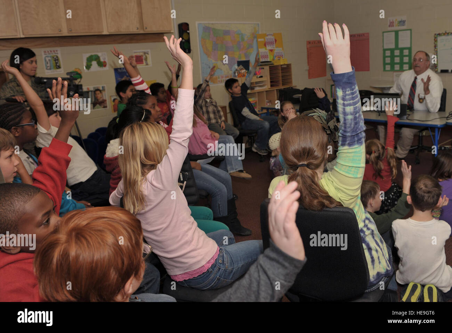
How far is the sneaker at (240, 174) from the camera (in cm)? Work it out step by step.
Edges: (229, 173), (251, 177)
Actual size parallel to the image plane ≈ 23.1 cm
Size in the image = sqrt((251 - 229)^2 + (177 - 173)^2) = 22 px
Focal length ≈ 360 px
Depth = focal length * actual size / size in the image = 360 * 23.1 / 22 = 378.0 cm
